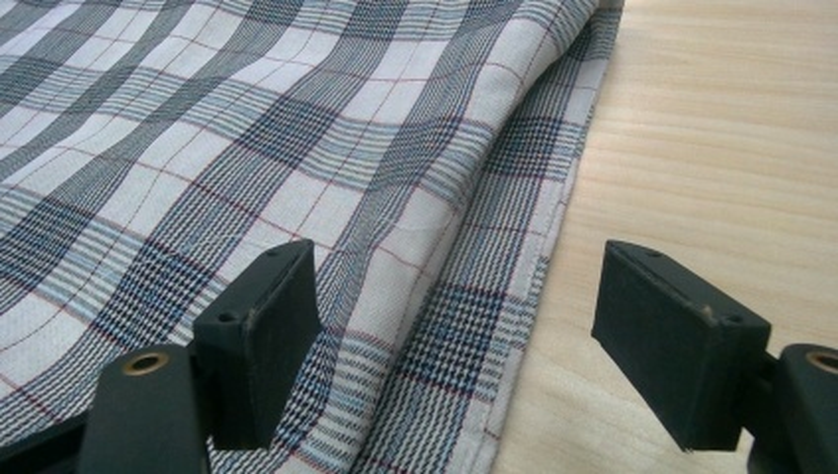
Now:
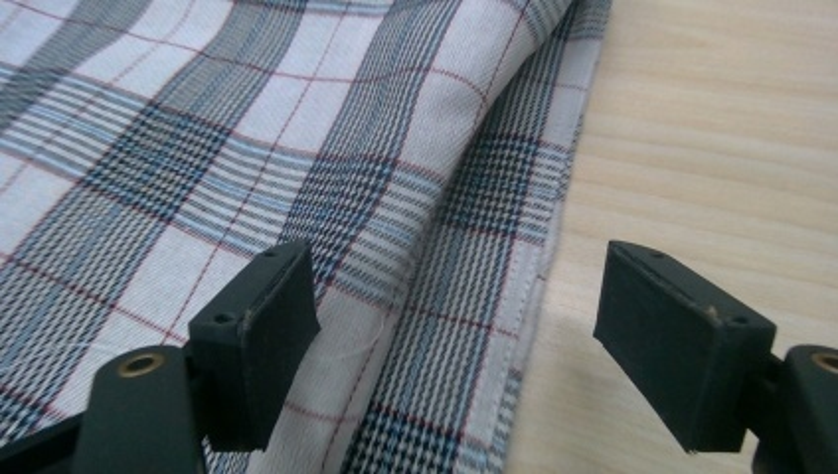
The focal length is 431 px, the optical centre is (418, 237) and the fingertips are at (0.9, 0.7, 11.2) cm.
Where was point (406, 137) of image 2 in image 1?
[468, 103]
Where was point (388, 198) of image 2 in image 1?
[456, 139]
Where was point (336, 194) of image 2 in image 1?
[418, 142]
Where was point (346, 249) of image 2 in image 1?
[428, 168]
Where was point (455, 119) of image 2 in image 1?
[502, 93]
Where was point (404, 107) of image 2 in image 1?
[467, 86]
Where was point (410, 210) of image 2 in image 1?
[471, 146]
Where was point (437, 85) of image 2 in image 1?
[490, 72]
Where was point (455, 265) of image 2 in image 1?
[500, 197]
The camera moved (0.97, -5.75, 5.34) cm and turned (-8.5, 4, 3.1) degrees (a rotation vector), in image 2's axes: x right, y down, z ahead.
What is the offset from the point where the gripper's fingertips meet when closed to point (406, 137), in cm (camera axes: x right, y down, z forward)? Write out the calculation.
Match in image 1: (468, 103)
Lens distortion: small
Without the rotation = (468, 103) rotated by (8.5, -4, -3.1) degrees = (430, 28)
Parallax in y = 28 − 137 = -109 px
Pixels from centre = 28 − 237 = -209 px
Depth = (focal length × move down − pixels from centre × move ahead) / parallax = (431 × (-5.75) − (-209) × 5.34) / (-109) = (-2478.25 − (-1116.06)) / (-109) = -1362.19 / (-109) = 12.5 cm
Right of the camera = (x − centre x) × depth / focal length = (406 − 418) × 12.5 / 431 = -0.3 cm
Down from the camera = (y − centre y) × depth / focal length = (137 − 237) × 12.5 / 431 = -2.9 cm
Offset = (right, down, depth) − fingertips = (-0.3, -2.9, 12.5) − (0.9, 0.7, 11.2) = (-1.2, -3.6, 1.3) cm
Would the fingertips close on that exact spot? no
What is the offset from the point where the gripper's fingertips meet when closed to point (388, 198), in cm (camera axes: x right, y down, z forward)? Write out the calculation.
Match in image 1: (456, 139)
Lens distortion: small
Without the rotation = (456, 139) rotated by (8.5, -4, -3.1) degrees = (419, 68)
Parallax in y = 68 − 198 = -130 px
Pixels from centre = 68 − 237 = -169 px
Depth = (focal length × move down − pixels from centre × move ahead) / parallax = (431 × (-5.75) − (-169) × 5.34) / (-130) = (-2478.25 − (-902.46)) / (-130) = -1575.79 / (-130) = 12.1 cm
Right of the camera = (x − centre x) × depth / focal length = (388 − 418) × 12.1 / 431 = -0.8 cm
Down from the camera = (y − centre y) × depth / focal length = (198 − 237) × 12.1 / 431 = -1.1 cm
Offset = (right, down, depth) − fingertips = (-0.8, -1.1, 12.1) − (0.9, 0.7, 11.2) = (-1.7, -1.8, 0.9) cm
Would the fingertips close on that exact spot? maybe
